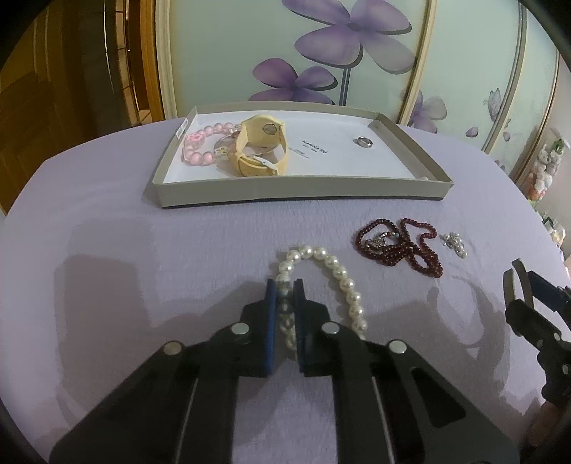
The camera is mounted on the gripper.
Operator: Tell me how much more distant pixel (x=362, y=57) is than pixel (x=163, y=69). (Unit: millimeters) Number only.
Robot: 73
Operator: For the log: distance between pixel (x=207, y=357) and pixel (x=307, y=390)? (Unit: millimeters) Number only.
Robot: 65
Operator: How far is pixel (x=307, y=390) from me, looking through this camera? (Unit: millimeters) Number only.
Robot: 93
